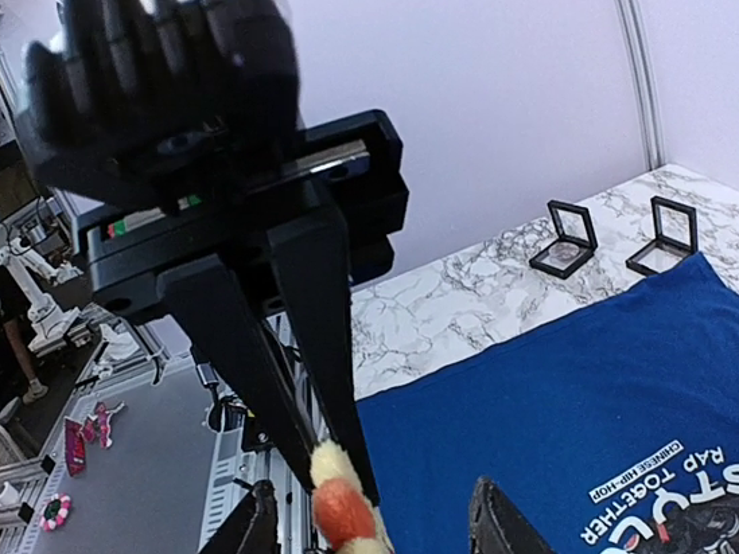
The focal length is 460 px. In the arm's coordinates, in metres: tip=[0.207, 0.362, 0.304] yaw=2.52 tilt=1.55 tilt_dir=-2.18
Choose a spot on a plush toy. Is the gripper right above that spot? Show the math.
Plush toy: at (347, 521)
Going straight down, the gripper lands at: (371, 501)
Offset right in the image ~ -0.004 m
Offset up in the image ~ -0.007 m
Image right, in the arm's axes = (cos(yaw), sin(yaw)) = (cos(2.52), sin(2.52)) = (-0.813, 0.582)
Image up, in the arm's axes = (-sin(yaw), cos(yaw)) = (-0.582, -0.813)
Move = offset right * image right + offset up * image up = -0.004 * (-0.813, 0.582) + (-0.007) * (-0.582, -0.813) = (0.007, 0.003) m
Target = tip + move = (0.207, 0.362) + (0.007, 0.003) = (0.214, 0.365) m
Length of the move = sqrt(0.007**2 + 0.003**2) = 0.008 m
Lined up (within 0.02 m)? 0.008 < 0.02, so yes
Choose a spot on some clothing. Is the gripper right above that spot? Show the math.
Clothing: at (631, 424)
Going straight down, the gripper lands at: (371, 501)
Offset right in the image ~ 0.153 m
Offset up in the image ~ 0.192 m
Image right, in the arm's axes = (cos(yaw), sin(yaw)) = (cos(2.52), sin(2.52)) = (-0.813, 0.582)
Image up, in the arm's axes = (-sin(yaw), cos(yaw)) = (-0.582, -0.813)
Move = offset right * image right + offset up * image up = 0.153 * (-0.813, 0.582) + 0.192 * (-0.582, -0.813) = (-0.236, -0.067) m
Target = tip + move = (0.207, 0.362) + (-0.236, -0.067) = (-0.029, 0.295) m
Length of the move = sqrt((-0.236)**2 + (-0.067)**2) = 0.245 m
Lined up (within 0.02 m)? 0.245 >= 0.02, so no
